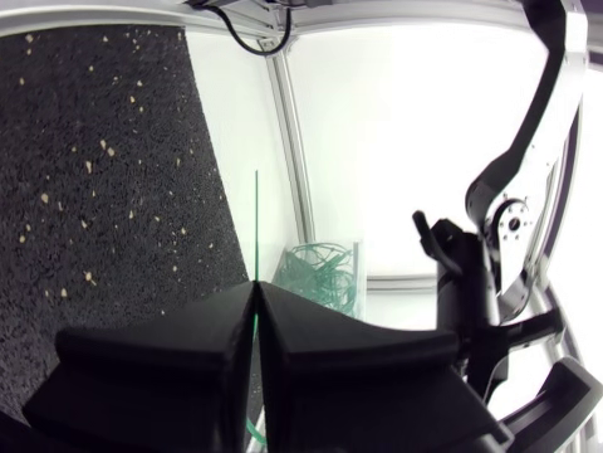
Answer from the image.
How far is the point at (53, 266) away from the point at (113, 162) in centimetres? No need to be exact.
Answer: 8
Distance of the point at (113, 162) from the lens in centimetres? No need to be exact.
Answer: 16
Depth reading at the point at (106, 283) in centimetres? No need to be exact.
Answer: 15
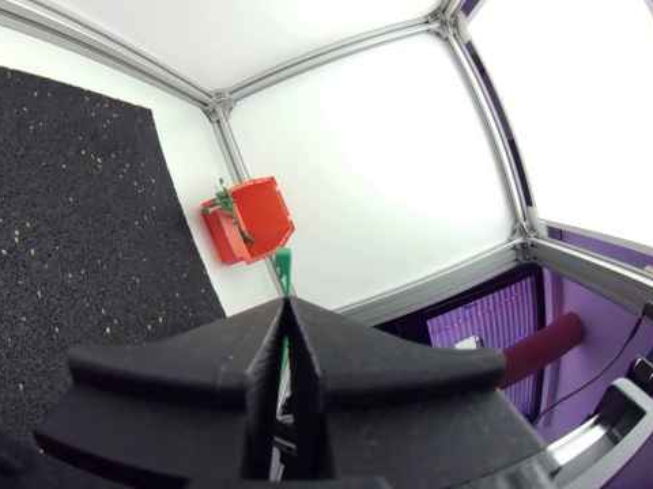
How far is the red box seen at (252, 222) away from the point at (521, 125) in centimetres? No need to be exact.
Answer: 77
Distance of the point at (521, 125) from the lens in centimetres? No need to be exact.
Answer: 66
Depth reading at the red box seen at (252, 222) in centimetres? No need to be exact.
Answer: 76
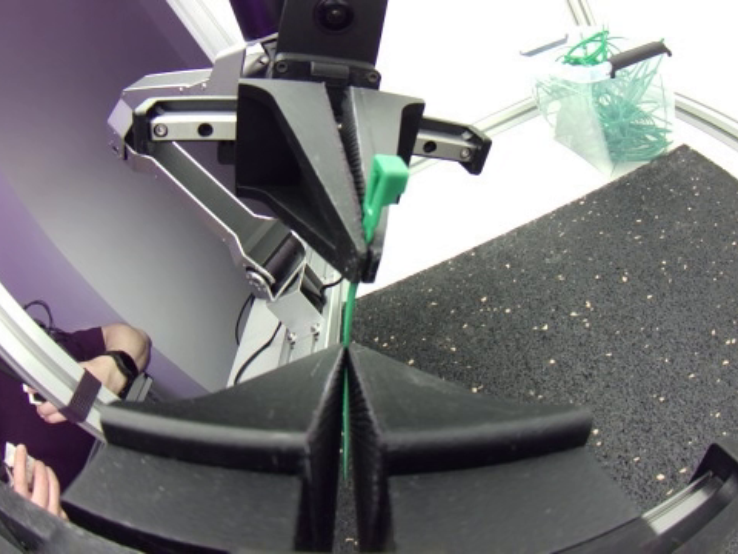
How far is the point at (561, 290) away from the point at (76, 77) in centimetres? No need to be exact.
Answer: 213
Distance of the point at (471, 246) from the lens in centimetres? No need to be exact.
Answer: 46
Depth reading at the point at (76, 77) in centimetres? No need to be exact.
Answer: 109
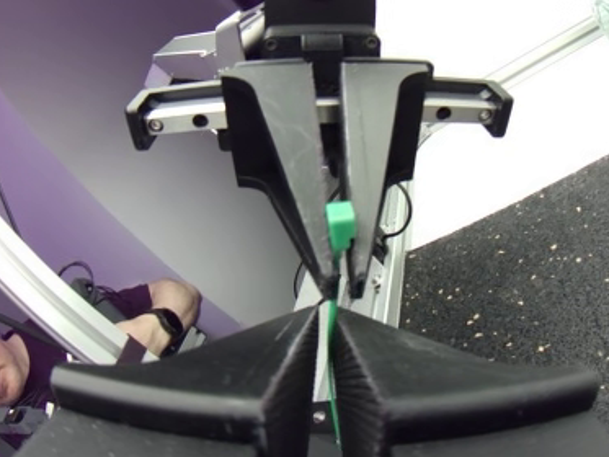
How far is the point at (13, 240) away from the point at (516, 217) in centimetres? No need to be exact.
Answer: 47
Distance of the point at (80, 90) from the lens in centimetres? No need to be exact.
Answer: 138
Depth reading at the point at (516, 217) in centimetres? No need to be exact.
Answer: 38
